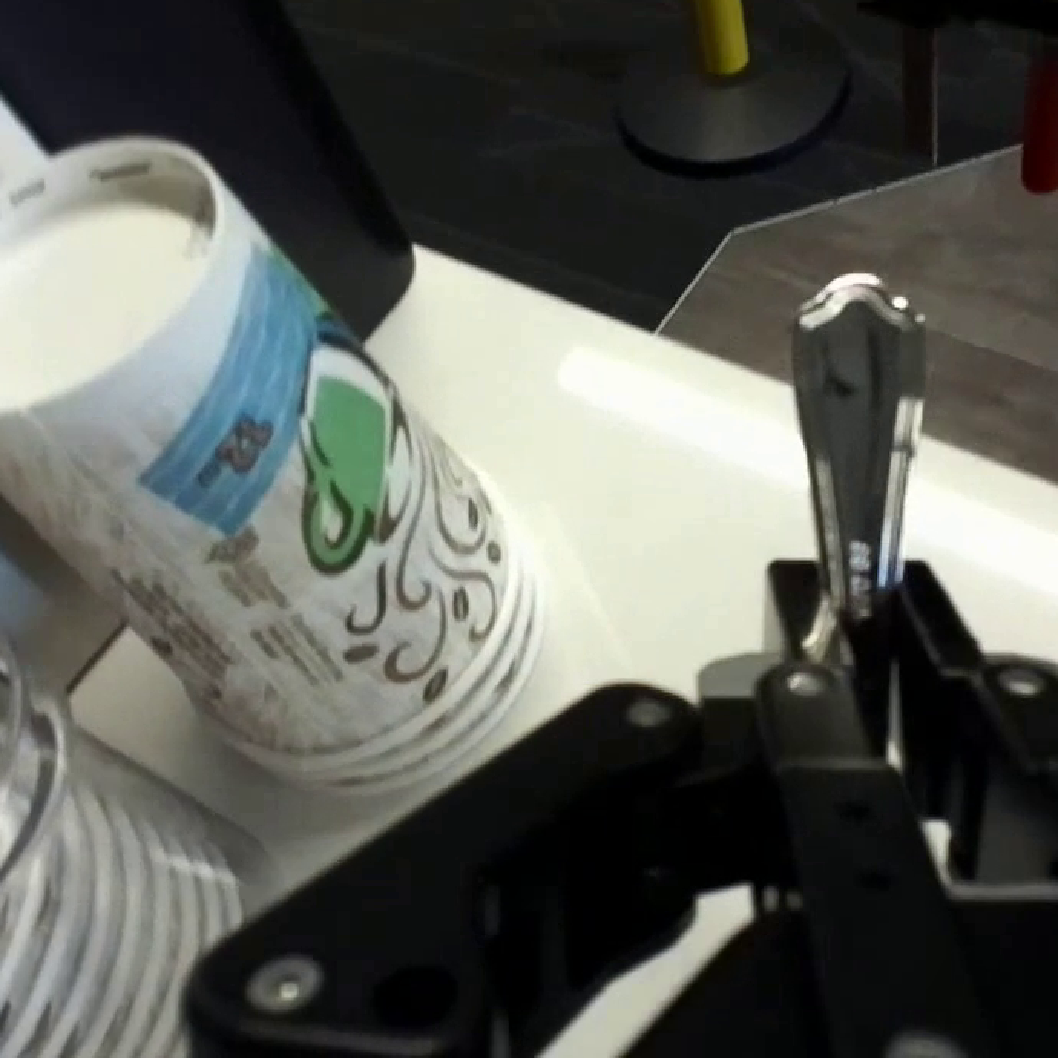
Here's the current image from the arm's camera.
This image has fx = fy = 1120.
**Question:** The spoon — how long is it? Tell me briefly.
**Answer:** The maximum extent of the spoon is roughly 0.051 metres.

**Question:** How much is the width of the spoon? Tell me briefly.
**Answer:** The physical width of the spoon comes out to 0.016 metres.

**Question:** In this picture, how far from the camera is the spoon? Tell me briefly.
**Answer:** From the lens, the spoon is about 0.162 metres away.

